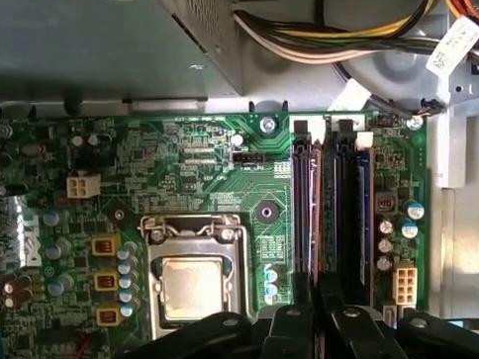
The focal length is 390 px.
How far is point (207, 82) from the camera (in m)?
0.156
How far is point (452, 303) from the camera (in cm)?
21.8
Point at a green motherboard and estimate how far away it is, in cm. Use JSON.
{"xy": [118, 228], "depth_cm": 19.9}
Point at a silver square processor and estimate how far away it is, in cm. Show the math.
Position in the image: (193, 295)
Endpoints: (162, 290), (222, 288)
Apparent size = √((222 - 162)² + (290 - 288)²) = 60 px
Real size ≈ 3.1 cm
Depth = focal length × real size / apparent size = 390 × 3.1 / 60 = 20.1 cm
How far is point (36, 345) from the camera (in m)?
0.205
